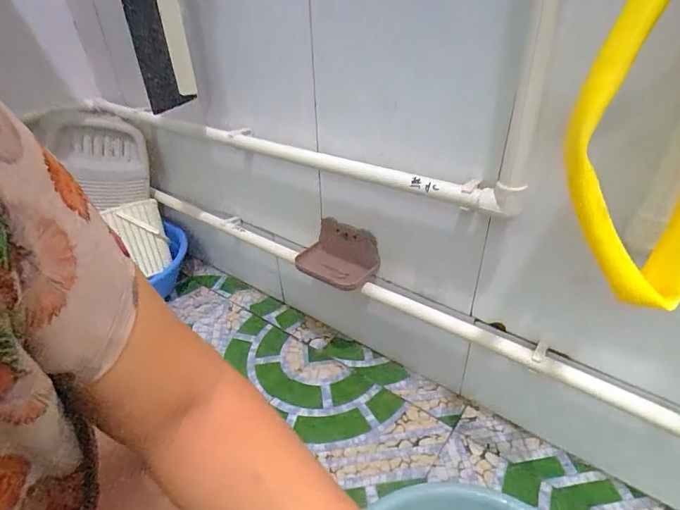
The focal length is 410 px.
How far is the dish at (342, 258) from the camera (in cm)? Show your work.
Edge pixels: (310, 246), (374, 275)
Real size: about 12.1 cm
Size in pixels = sqrt((374 - 310)^2 + (275 - 246)^2) = 70 px
Depth = focal length * real size / size in pixels = 410 * 12.1 / 70 = 70.9 cm
